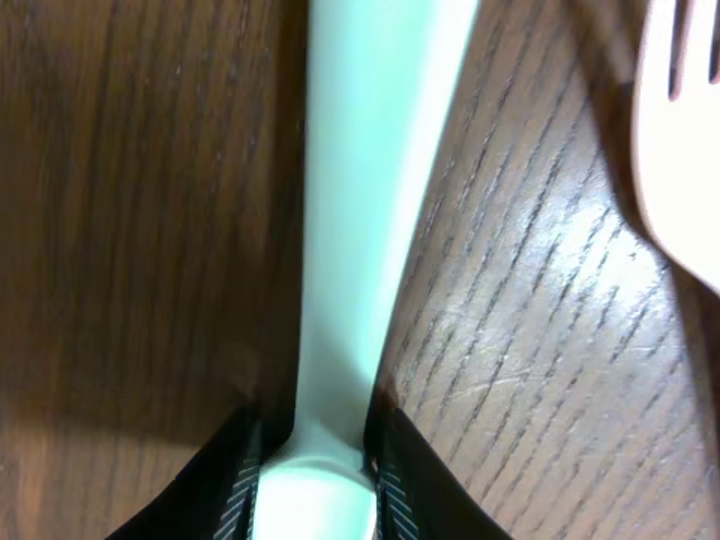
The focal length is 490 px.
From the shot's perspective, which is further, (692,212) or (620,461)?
(620,461)

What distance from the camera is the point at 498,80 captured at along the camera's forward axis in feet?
0.24

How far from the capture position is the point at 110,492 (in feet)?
0.33

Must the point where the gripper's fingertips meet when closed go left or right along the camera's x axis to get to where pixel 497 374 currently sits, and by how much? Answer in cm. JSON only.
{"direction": "right", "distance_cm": 3.5}

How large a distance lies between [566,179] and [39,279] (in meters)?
0.09

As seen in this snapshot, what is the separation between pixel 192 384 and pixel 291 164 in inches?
1.84

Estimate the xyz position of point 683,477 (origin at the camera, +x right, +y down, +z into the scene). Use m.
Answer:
(0.067, 0.043, 0.107)

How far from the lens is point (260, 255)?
0.08 m

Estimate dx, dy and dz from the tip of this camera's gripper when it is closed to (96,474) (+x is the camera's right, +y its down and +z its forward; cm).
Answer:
(-4.7, 0.9, 0.4)

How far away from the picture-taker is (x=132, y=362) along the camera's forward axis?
8.8 centimetres

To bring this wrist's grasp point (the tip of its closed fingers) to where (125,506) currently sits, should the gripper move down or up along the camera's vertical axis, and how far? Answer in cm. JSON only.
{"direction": "down", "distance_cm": 1.8}

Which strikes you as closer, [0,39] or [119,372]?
[0,39]

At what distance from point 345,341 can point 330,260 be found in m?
0.01

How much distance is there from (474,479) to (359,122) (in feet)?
0.25

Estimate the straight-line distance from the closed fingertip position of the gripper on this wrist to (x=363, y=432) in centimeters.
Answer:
1.1

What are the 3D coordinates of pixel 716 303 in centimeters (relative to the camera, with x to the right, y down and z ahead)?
(6.2, 0.6, 9.1)

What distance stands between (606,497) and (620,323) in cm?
4.3

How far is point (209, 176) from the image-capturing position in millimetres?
76

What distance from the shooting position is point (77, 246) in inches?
3.09

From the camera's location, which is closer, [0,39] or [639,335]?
[0,39]

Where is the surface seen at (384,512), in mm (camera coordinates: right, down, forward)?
(4, 40, 81)

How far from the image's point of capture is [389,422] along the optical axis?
0.281 feet

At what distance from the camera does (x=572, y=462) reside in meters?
0.10

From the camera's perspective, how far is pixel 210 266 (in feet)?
0.27

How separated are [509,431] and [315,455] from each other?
39mm
